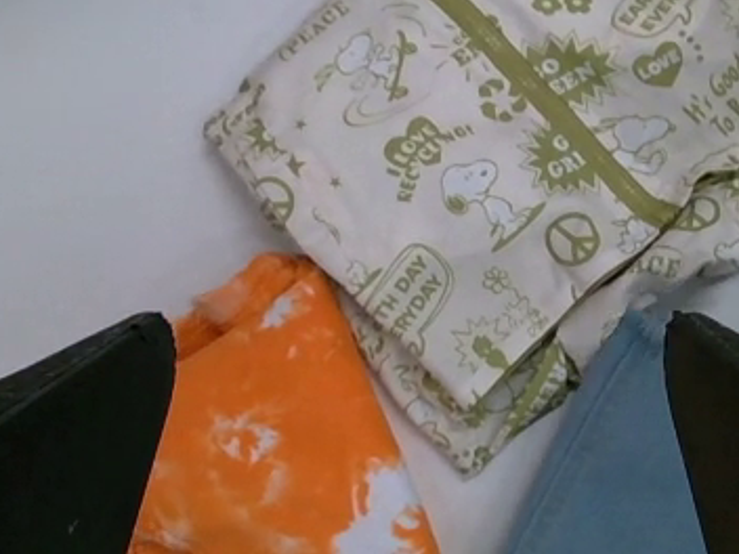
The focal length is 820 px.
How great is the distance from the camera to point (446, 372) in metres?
0.45

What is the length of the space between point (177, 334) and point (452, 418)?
0.548 feet

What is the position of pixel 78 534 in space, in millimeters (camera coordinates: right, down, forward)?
(-40, 35, 119)

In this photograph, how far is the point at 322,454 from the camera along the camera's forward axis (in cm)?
44.5

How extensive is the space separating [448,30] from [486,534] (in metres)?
0.29

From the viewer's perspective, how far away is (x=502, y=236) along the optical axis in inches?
17.72

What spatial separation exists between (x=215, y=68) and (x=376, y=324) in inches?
8.18

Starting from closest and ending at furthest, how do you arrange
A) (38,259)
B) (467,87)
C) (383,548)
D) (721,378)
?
(721,378)
(383,548)
(467,87)
(38,259)

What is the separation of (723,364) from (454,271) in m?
0.34

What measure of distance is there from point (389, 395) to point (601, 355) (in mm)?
125

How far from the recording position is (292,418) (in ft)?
1.48

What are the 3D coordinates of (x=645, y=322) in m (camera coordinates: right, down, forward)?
(0.152, 0.025, 0.440)

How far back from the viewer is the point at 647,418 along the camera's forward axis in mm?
447

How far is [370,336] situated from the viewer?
478 millimetres

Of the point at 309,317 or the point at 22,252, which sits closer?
the point at 309,317

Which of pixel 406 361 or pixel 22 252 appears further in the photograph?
pixel 22 252

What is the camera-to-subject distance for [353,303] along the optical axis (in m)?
0.48

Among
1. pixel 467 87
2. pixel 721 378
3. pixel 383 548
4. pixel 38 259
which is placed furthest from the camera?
pixel 38 259

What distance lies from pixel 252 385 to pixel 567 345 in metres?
0.17

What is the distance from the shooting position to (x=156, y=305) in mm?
521

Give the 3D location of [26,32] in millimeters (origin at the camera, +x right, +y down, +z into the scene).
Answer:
(-235, -168, 578)

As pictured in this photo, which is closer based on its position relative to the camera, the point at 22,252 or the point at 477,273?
the point at 477,273

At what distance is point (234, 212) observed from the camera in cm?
52.4
